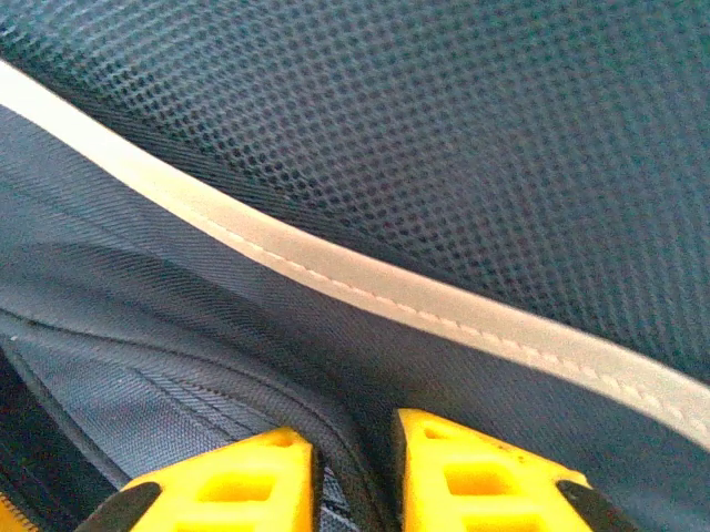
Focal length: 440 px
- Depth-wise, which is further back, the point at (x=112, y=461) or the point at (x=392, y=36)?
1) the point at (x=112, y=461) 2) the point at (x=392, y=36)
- 1)
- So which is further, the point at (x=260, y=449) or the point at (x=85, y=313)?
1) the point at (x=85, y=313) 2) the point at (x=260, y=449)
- 1)
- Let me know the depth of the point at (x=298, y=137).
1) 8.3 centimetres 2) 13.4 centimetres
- 1)
